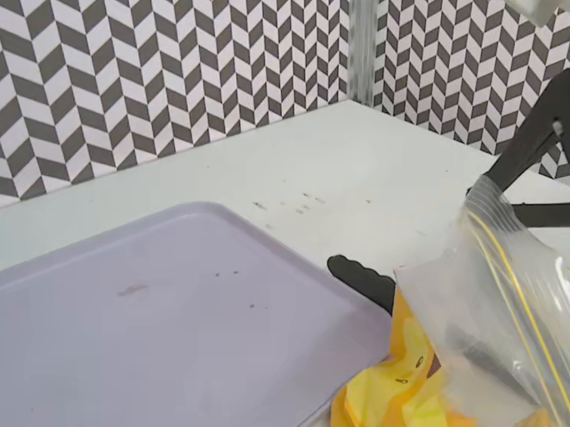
(1) Camera-wise, the spot at (288, 63) or the spot at (78, 47), which is closer?
Solution: the spot at (78, 47)
(2) The spot at (91, 85) — depth? I need it in centimetres. A rough figure will do. Don't use digits.
Solution: sixty-one centimetres
(3) distance from camera to the spot at (127, 280)? I need it in centimetres. A rough figure will do. Don't use digits.
Solution: forty-four centimetres
(4) distance camera the spot at (436, 149)
I need it in centimetres. A rough figure will do. Don't use digits.
Solution: sixty-six centimetres
(5) Estimate how far from the lens the spot at (391, 248) is. I need it in centimetres. A rough figure will do. Don't use digits.
Solution: forty-seven centimetres
